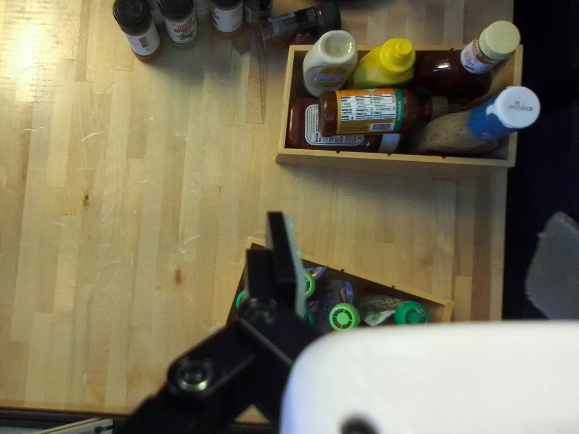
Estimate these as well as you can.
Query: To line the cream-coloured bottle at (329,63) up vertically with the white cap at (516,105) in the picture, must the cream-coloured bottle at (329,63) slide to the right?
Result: yes
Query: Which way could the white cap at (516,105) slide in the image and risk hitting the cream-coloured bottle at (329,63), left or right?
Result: left
